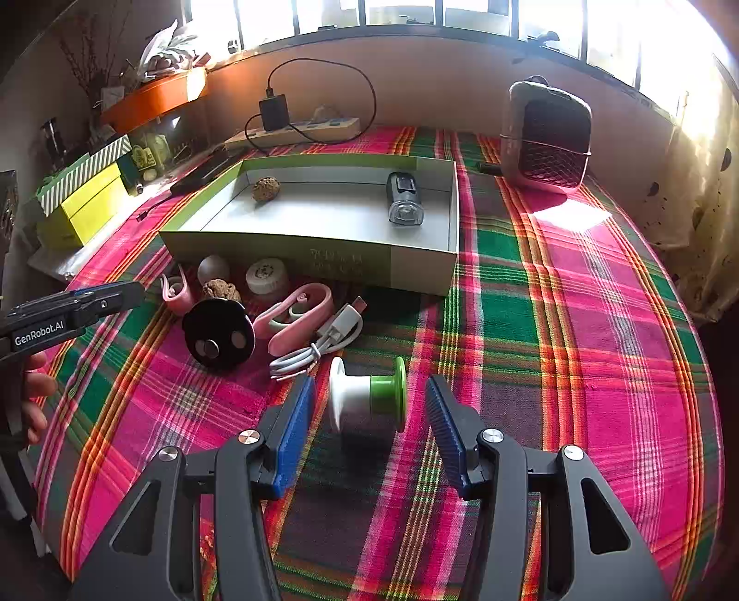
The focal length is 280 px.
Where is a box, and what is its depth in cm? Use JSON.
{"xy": [327, 224], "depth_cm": 23.1}
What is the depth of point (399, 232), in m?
0.218
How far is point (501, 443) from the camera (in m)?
0.071
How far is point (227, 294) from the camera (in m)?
0.153
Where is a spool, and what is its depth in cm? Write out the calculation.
Pixel: (352, 395)
Opposite edges: (329, 394), (406, 394)
Apparent size = 406 - 329 = 77 px
True size ≈ 3.0 cm
Distance from the camera = focal length * true size / apparent size = 280 * 3.0 / 77 = 10.9 cm
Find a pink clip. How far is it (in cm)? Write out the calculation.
Pixel: (299, 332)
Opposite edges: (268, 339), (331, 296)
Apparent size = sqrt((331 - 268)^2 + (339 - 296)^2) = 76 px
True size ≈ 4.3 cm
Distance from the camera = focal length * true size / apparent size = 280 * 4.3 / 76 = 15.8 cm
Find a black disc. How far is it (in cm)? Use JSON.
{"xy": [219, 332], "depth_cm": 14.0}
